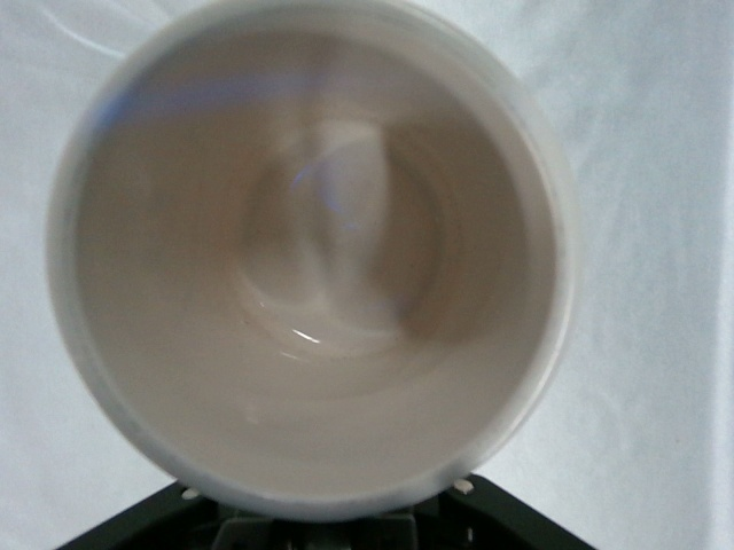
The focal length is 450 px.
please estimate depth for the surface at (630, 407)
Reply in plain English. It's about 315 millimeters away.
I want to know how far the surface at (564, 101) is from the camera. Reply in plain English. Roughly 278 millimeters.
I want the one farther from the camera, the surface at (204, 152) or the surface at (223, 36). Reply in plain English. The surface at (204, 152) is further.
